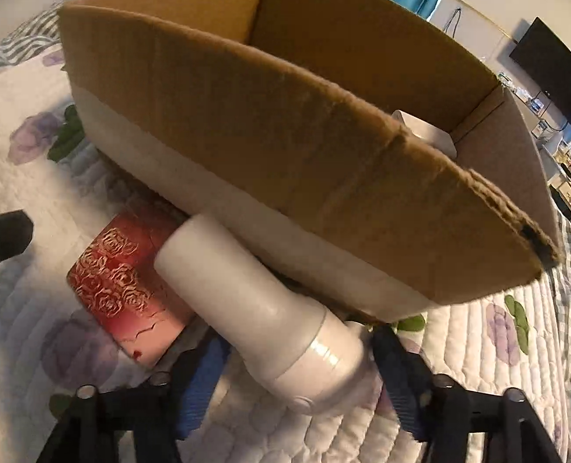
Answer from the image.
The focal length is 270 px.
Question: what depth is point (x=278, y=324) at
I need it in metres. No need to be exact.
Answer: 0.09 metres.

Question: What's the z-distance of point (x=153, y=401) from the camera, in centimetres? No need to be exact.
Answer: 6 centimetres.

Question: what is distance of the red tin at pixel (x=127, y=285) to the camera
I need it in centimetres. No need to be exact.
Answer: 12 centimetres.

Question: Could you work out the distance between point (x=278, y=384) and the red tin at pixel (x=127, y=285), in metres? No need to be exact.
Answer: 0.09 metres.

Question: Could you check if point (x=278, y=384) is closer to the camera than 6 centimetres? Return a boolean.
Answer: False

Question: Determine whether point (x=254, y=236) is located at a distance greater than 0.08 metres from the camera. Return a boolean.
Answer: True

